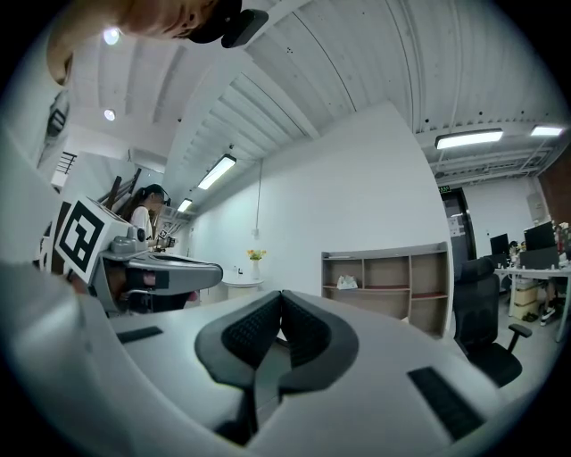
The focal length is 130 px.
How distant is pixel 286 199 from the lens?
1599 millimetres

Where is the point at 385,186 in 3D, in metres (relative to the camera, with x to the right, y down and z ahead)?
(0.827, -0.326, 0.914)

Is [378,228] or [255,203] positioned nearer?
[378,228]

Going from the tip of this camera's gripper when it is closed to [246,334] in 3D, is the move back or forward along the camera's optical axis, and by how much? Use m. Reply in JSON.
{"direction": "back", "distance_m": 0.044}

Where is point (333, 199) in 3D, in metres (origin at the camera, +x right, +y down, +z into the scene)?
(0.466, -0.253, 1.209)

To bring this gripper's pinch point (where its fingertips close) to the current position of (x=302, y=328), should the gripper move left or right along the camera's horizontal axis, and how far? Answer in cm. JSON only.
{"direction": "right", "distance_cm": 1.9}

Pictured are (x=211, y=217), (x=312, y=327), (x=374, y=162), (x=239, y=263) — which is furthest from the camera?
(x=211, y=217)

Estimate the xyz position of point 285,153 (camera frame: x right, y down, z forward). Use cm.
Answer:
(2.1, -106.9, 182.3)

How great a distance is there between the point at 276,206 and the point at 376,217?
113.2 cm

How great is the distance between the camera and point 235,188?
2.594 metres

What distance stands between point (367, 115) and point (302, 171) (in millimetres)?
1009

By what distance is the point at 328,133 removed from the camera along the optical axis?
1.391 metres

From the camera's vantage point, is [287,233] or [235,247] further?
[235,247]

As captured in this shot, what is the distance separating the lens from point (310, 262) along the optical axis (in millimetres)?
1229

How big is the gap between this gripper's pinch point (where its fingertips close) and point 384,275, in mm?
1064

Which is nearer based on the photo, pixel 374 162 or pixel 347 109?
pixel 374 162

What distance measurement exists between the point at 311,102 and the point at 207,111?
1.179 metres

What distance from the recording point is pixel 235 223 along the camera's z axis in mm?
2282

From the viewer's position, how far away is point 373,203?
964 mm

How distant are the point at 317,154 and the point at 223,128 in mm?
1336

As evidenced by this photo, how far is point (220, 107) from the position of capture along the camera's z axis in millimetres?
1235

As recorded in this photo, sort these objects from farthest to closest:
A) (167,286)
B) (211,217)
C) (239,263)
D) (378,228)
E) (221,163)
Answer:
1. (211,217)
2. (239,263)
3. (221,163)
4. (378,228)
5. (167,286)

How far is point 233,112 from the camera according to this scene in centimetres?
133.1

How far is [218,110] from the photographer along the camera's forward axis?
1.264 meters

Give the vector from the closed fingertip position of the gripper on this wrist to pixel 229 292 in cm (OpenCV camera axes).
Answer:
(-44.5, 50.1, 91.7)

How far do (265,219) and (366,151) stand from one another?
1390 mm

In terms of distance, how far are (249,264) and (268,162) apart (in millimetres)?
1574
